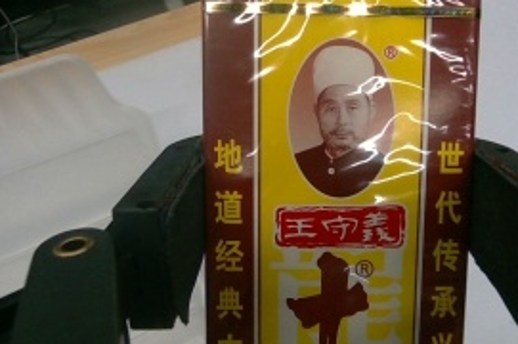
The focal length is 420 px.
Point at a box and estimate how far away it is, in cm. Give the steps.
Position in the image: (341, 65)
Edges: (207, 178), (467, 178)
Span in pixels = 467 - 207 = 260 px
Real span ≈ 5.4 cm
Distance = focal length * real span / span in pixels = 420 * 5.4 / 260 = 8.7 cm
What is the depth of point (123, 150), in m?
0.219
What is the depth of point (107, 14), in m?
1.462
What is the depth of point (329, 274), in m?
0.089
